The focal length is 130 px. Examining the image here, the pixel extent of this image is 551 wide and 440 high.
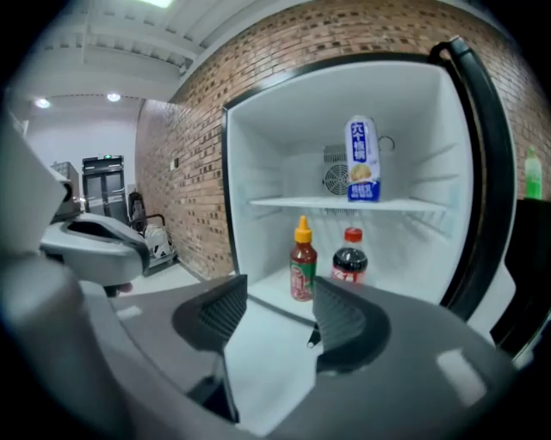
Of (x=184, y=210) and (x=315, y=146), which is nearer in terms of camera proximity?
(x=315, y=146)

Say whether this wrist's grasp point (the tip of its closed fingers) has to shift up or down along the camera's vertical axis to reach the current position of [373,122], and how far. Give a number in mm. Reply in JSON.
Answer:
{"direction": "up", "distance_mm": 194}

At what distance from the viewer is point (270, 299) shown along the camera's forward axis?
26.3cm

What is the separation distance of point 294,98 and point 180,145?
4.863 feet

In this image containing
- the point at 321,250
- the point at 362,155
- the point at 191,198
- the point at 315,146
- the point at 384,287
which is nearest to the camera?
the point at 362,155

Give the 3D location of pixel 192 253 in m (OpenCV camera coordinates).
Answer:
(-1.026, 0.459, 1.366)

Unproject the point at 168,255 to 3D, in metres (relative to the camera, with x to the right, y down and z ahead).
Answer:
(-1.820, 0.678, 1.733)

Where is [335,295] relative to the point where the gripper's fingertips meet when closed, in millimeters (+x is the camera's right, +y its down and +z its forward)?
(41, -5, -40)

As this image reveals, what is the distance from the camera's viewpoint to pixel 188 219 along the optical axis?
3.995 ft

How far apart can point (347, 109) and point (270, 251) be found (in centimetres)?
38.2

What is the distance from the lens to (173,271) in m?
1.57

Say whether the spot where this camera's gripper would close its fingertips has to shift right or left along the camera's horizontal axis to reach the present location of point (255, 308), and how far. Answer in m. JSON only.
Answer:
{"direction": "left", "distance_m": 0.051}

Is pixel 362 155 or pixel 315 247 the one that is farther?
pixel 315 247

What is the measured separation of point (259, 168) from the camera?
304mm

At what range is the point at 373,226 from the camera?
0.30m

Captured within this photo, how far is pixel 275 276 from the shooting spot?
340 millimetres

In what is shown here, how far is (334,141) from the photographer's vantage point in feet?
1.02

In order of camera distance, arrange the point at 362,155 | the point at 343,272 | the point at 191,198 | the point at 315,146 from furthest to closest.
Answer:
the point at 191,198, the point at 315,146, the point at 343,272, the point at 362,155

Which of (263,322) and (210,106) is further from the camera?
(210,106)

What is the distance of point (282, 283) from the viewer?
0.31m

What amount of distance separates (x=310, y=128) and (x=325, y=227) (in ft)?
0.90

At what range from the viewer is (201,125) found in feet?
2.80

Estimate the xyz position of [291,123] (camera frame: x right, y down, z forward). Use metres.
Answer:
(0.031, -0.212, 0.263)

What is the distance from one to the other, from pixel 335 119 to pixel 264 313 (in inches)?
19.07

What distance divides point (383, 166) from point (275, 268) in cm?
40.6

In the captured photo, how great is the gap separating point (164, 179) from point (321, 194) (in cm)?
209.6

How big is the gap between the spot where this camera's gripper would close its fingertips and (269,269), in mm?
268
